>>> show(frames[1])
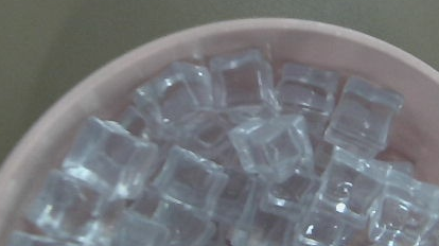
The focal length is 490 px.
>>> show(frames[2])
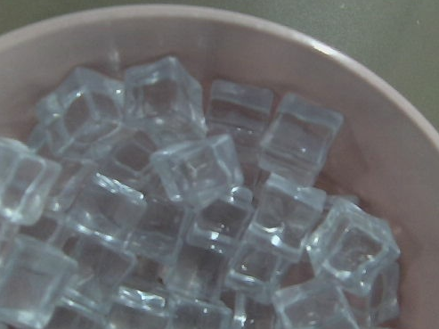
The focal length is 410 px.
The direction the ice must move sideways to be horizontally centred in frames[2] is left.
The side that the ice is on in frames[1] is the right.
